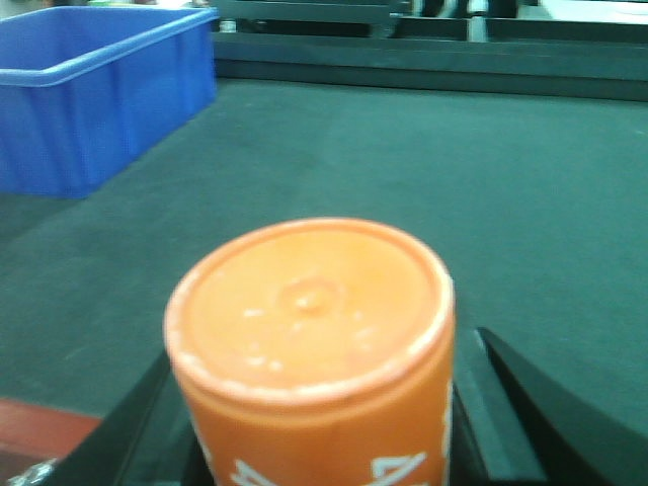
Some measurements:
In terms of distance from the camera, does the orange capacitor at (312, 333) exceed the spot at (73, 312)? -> no
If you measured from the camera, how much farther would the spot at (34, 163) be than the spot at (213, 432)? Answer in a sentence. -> The distance from the camera to the spot at (34, 163) exceeds that to the spot at (213, 432) by 58.3 cm.
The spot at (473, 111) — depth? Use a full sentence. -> The distance between the camera and the spot at (473, 111) comes out to 95.8 cm.
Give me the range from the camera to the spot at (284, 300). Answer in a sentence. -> The spot at (284, 300) lies at roughly 7.9 cm from the camera.
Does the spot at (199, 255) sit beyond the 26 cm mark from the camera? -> yes
